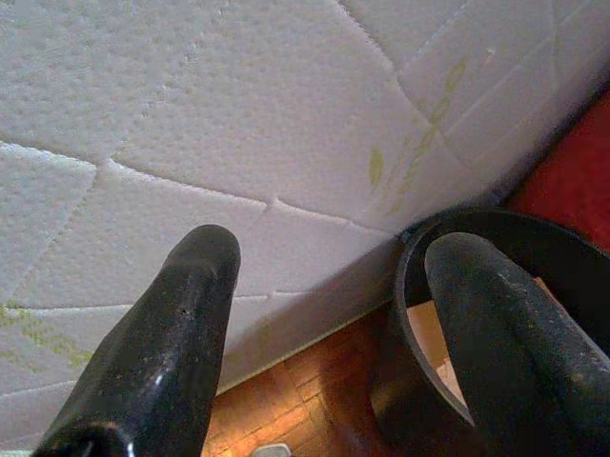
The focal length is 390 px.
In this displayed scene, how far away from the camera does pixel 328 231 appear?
296 millimetres

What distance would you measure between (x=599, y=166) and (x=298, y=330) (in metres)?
0.38

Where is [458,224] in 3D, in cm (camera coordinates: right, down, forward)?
(17.2, -1.1, 42.8)

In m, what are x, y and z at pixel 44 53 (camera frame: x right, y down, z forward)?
(-0.074, -0.052, 0.108)

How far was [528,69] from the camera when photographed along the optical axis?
0.26 m

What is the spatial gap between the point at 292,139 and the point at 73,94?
9.6cm

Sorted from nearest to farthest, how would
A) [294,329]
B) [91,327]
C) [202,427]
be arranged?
1. [202,427]
2. [91,327]
3. [294,329]

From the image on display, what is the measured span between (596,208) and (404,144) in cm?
29.6

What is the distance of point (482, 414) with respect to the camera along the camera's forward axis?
0.246ft

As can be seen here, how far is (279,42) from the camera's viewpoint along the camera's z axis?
0.471 ft

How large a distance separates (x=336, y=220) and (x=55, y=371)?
0.21 metres

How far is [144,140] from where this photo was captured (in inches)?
5.79

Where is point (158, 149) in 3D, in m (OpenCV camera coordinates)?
(-0.059, -0.034, 0.154)

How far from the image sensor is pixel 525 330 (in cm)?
6.3

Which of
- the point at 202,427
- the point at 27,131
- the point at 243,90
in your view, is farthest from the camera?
the point at 243,90

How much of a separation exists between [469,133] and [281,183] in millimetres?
165

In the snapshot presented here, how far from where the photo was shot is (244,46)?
0.450 ft

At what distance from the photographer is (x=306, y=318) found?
0.46m

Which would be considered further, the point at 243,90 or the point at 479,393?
the point at 243,90

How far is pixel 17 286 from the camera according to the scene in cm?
17.4

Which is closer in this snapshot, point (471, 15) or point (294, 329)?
point (471, 15)

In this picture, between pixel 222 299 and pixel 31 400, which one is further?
pixel 31 400

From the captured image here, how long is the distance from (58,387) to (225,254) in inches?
10.02
